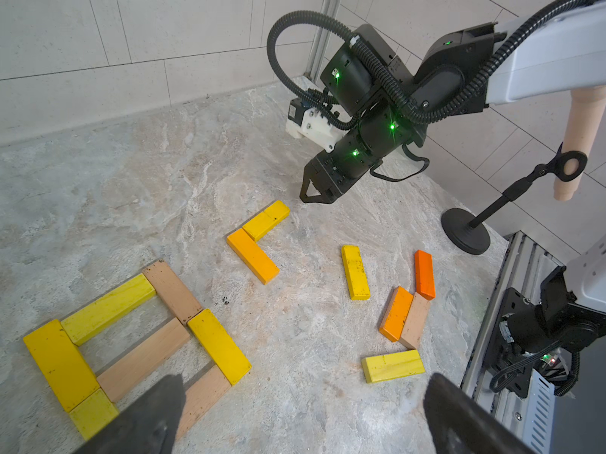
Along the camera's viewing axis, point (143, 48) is 45.7 cm out.
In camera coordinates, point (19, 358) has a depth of 25.3 cm.
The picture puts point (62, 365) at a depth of 25.1 cm.
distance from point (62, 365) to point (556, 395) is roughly 68.3 cm
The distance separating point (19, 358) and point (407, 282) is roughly 51.5 cm.
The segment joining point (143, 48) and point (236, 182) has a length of 26.9 cm.
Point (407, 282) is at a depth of 45.0 cm.
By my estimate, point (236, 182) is 46.4 cm from the camera.
